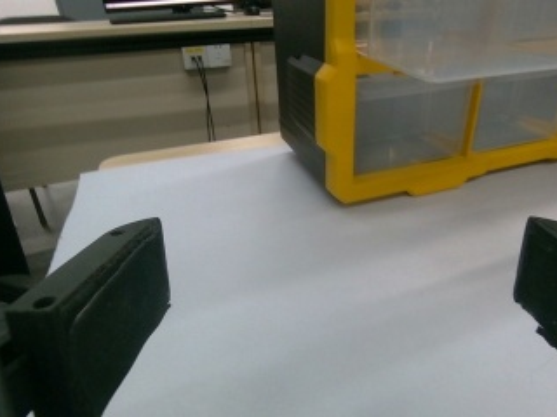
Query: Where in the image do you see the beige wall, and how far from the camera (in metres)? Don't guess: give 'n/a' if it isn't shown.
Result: x=108, y=105, 1.34 meters
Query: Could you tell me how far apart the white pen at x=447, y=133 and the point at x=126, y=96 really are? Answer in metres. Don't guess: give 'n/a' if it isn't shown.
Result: n/a
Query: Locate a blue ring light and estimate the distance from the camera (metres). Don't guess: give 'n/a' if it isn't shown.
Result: n/a
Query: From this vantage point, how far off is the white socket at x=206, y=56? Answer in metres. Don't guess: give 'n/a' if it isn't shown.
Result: about 1.31 meters
